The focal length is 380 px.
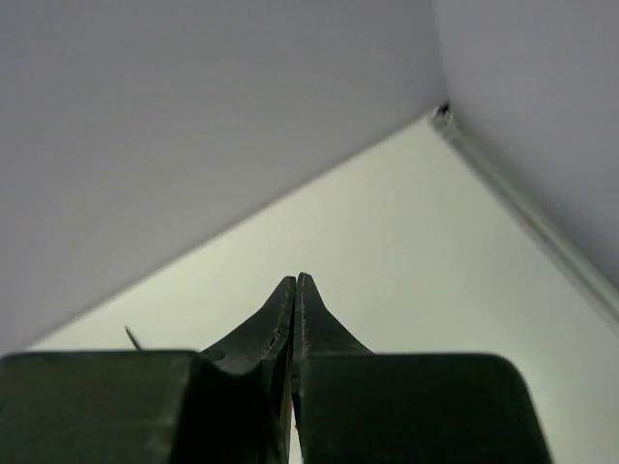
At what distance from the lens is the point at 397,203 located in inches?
26.32

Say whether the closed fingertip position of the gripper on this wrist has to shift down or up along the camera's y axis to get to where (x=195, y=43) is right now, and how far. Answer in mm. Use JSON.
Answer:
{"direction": "up", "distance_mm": 283}

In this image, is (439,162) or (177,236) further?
(177,236)

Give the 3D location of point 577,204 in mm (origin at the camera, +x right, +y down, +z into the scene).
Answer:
(370, -42, 524)

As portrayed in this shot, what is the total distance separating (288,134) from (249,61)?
0.503ft

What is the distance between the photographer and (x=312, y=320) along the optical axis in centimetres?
9.7

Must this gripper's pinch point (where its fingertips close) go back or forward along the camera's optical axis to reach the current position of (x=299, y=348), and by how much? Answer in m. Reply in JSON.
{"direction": "back", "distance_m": 0.069}

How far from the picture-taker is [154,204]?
715 mm

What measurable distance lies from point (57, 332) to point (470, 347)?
2.871ft

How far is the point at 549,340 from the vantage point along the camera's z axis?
478 millimetres

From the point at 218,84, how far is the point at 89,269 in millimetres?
493

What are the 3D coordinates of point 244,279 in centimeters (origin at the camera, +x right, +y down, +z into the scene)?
(-12.7, 8.5, 72.1)

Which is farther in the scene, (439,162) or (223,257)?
(223,257)

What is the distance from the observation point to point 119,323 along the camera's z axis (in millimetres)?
800

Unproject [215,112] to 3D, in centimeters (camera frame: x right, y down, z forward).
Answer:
(-15.4, -19.5, 61.0)

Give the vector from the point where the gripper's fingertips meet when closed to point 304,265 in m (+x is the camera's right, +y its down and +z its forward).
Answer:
(-0.008, 0.035, 0.534)

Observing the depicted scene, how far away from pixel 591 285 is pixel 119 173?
0.726m

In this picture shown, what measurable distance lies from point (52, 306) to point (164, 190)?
427mm

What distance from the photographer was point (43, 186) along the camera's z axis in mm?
621

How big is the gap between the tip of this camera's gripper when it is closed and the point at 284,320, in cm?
5.2

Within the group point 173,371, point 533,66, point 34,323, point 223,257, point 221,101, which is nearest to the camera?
point 173,371

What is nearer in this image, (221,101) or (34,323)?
(221,101)

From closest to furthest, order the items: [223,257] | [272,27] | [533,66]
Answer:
1. [533,66]
2. [272,27]
3. [223,257]

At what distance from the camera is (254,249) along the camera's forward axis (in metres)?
0.748

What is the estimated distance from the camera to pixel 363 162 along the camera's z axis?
747mm

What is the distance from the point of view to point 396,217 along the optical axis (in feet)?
2.148

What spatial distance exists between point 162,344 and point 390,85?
63.5 centimetres
